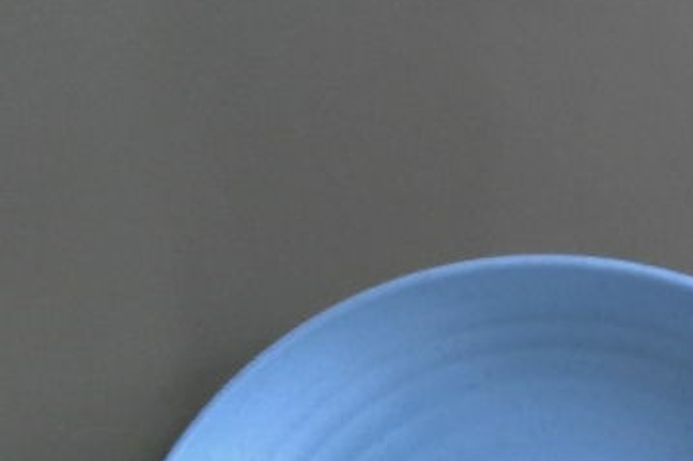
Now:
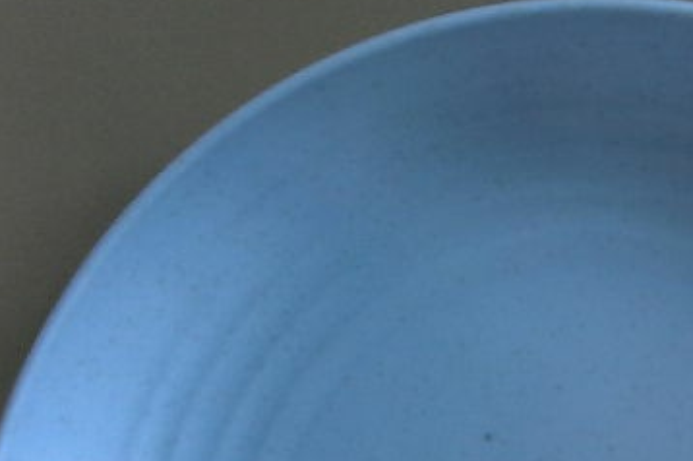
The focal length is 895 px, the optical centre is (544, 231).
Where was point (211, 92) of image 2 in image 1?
[263, 290]
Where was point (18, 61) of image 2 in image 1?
[110, 262]
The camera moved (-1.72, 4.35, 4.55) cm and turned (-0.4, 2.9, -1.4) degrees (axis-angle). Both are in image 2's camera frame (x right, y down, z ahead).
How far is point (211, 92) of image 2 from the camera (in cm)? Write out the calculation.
Same point in image 1: (263, 290)
Lens distortion: small
With the camera's turn undone = (263, 290) rotated by (0.4, -2.9, 1.4) degrees = (211, 277)
Disparity in y = 277 − 92 = 185 px
Pixels from centre = 277 − 231 = 46 px
Depth = (focal length × move down − pixels from centre × move ahead) ÷ disparity = (895 × 4.35 − 46 × 4.55) ÷ 185 = (3893.25 − 209.3) ÷ 185 = 3683.95 ÷ 185 = 19.9 cm
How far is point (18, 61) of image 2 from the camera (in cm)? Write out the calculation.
Same point in image 1: (110, 262)
Lens distortion: small
With the camera's turn undone = (110, 262) rotated by (0.4, -2.9, 1.4) degrees = (52, 245)
Disparity in y = 245 − 61 = 184 px
Pixels from centre = 245 − 231 = 14 px
Depth = (focal length × move down − pixels from centre × move ahead) ÷ disparity = (895 × 4.35 − 14 × 4.55) ÷ 184 = (3893.25 − 63.7) ÷ 184 = 3829.55 ÷ 184 = 20.8 cm
